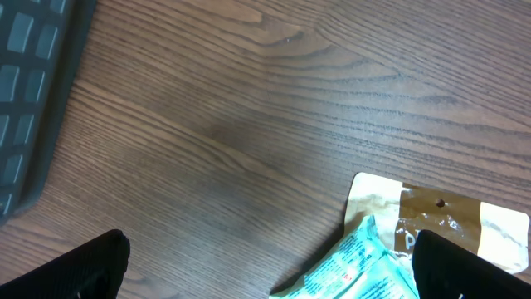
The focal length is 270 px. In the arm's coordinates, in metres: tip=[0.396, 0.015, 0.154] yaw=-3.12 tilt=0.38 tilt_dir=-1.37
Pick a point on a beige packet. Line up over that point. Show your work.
Beige packet: at (484, 227)
Where the gripper would land: (276, 172)
Gap right in the image ≈ 0.185 m
Gap up in the image ≈ -0.044 m
Image right, in the arm's axes = (cos(yaw), sin(yaw)) = (cos(-3.12), sin(-3.12)) = (-1.000, -0.022)
Image up, in the arm's axes = (-sin(yaw), cos(yaw)) = (0.022, -1.000)
Move = gap right × image right + gap up × image up = 0.185 × (-1.000, -0.022) + (-0.044) × (0.022, -1.000) = (-0.186, 0.040) m
Goal = tip + move = (0.396, 0.015) + (-0.186, 0.040) = (0.210, 0.055) m
Distance to move = √((-0.186)² + 0.040²) = 0.190 m
Already lined up (within 0.02 m)? 0.190 ≥ 0.02, so no
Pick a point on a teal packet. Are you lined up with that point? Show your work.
Teal packet: at (358, 272)
Where the gripper would land: (276, 172)
Gap right in the image ≈ 0.070 m
Gap up in the image ≈ -0.078 m
Image right, in the arm's axes = (cos(yaw), sin(yaw)) = (cos(-3.12), sin(-3.12)) = (-1.000, -0.022)
Image up, in the arm's axes = (-sin(yaw), cos(yaw)) = (0.022, -1.000)
Move = gap right × image right + gap up × image up = 0.070 × (-1.000, -0.022) + (-0.078) × (0.022, -1.000) = (-0.072, 0.076) m
Goal = tip + move = (0.396, 0.015) + (-0.072, 0.076) = (0.324, 0.091) m
Distance to move = √((-0.072)² + 0.076²) = 0.105 m
Lined up (within 0.02 m)? 0.105 ≥ 0.02, so no
